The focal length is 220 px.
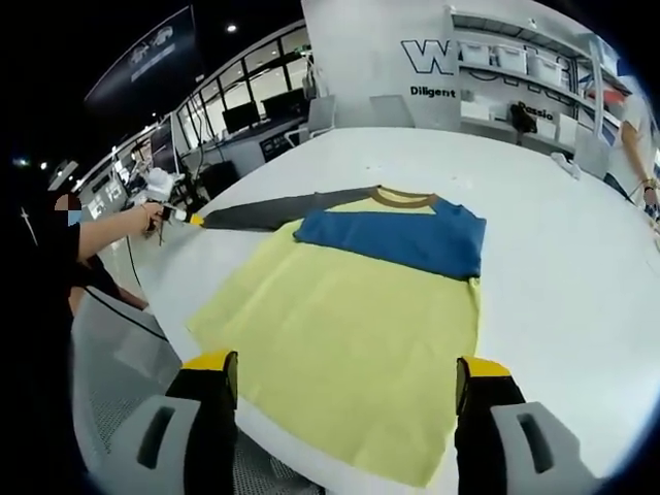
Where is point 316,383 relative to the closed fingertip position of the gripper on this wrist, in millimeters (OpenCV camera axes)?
(-38, 71, 68)

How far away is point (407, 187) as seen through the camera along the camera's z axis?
44.5 centimetres

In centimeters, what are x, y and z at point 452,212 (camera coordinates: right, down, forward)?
(19.4, -8.2, 34.5)

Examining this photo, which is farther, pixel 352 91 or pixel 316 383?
pixel 352 91

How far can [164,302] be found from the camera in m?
0.318

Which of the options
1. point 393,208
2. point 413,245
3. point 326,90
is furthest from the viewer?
point 326,90

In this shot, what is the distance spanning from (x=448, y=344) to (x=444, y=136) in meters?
0.875

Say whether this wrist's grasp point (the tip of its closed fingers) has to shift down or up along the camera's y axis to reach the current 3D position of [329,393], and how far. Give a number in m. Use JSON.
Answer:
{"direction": "down", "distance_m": 0.077}

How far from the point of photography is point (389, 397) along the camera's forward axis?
0.567 ft

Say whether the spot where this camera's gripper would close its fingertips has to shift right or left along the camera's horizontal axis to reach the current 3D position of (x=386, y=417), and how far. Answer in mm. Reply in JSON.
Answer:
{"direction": "right", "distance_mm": 29}

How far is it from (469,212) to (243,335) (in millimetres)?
409

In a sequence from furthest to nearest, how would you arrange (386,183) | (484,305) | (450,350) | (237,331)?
(386,183)
(237,331)
(484,305)
(450,350)

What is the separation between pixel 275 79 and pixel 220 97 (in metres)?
1.705

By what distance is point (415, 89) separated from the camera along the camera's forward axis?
6.026 feet

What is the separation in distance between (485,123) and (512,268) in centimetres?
189.1

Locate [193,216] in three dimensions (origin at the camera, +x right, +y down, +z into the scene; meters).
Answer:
(-0.370, -0.107, 0.441)

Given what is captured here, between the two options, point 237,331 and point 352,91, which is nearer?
point 237,331

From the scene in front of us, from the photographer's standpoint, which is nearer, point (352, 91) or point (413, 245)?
point (413, 245)

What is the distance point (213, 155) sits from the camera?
2.246m

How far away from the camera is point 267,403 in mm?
182

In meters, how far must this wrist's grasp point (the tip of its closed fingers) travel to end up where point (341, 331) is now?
0.111

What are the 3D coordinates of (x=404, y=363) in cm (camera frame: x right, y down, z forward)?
(6.3, 10.5, 19.5)

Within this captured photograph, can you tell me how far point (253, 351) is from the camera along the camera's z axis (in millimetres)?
231

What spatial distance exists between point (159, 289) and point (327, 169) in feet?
1.787

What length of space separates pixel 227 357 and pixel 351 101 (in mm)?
2792

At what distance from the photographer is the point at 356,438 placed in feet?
0.486

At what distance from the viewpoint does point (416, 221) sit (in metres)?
0.345
